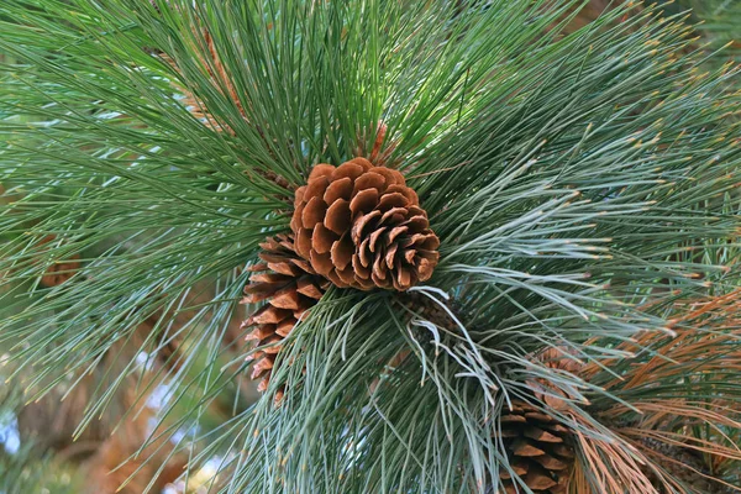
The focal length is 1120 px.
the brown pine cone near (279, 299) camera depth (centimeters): 63
